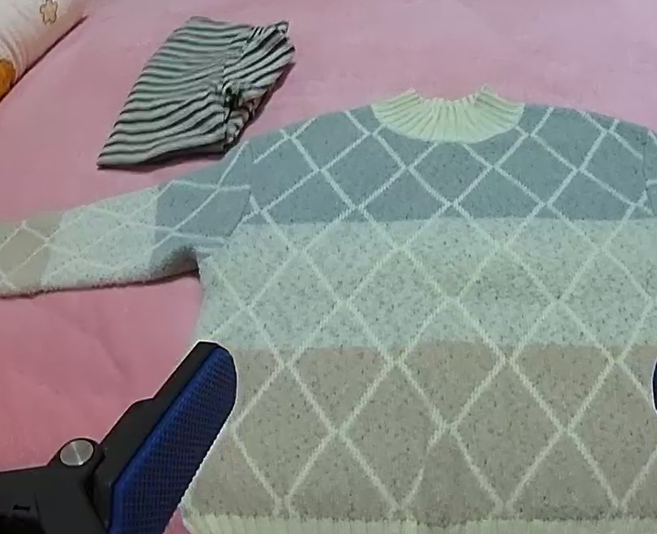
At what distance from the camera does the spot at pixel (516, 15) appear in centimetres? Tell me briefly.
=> Maybe 65.4cm.
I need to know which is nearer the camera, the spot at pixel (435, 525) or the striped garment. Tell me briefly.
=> I'd say the spot at pixel (435, 525).
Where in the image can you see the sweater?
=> (442, 306)
